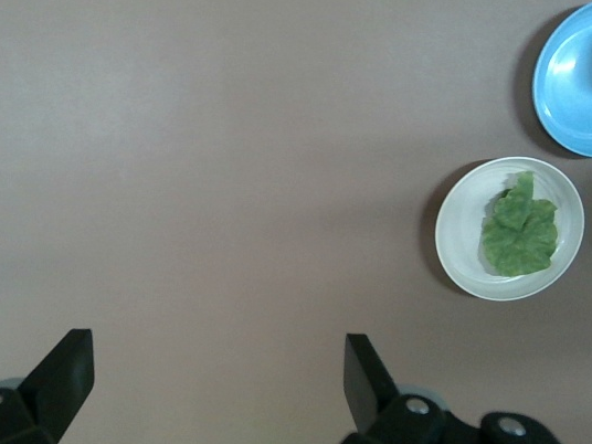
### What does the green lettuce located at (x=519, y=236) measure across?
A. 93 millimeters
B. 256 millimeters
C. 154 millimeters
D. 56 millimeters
A

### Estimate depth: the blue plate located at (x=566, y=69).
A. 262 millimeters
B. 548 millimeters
B

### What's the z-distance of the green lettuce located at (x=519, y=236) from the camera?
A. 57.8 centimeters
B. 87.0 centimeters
A

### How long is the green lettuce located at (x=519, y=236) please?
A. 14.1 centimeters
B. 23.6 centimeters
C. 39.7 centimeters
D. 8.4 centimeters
A

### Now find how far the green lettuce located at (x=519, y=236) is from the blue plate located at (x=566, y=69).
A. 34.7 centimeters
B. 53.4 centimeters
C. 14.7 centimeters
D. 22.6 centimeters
D

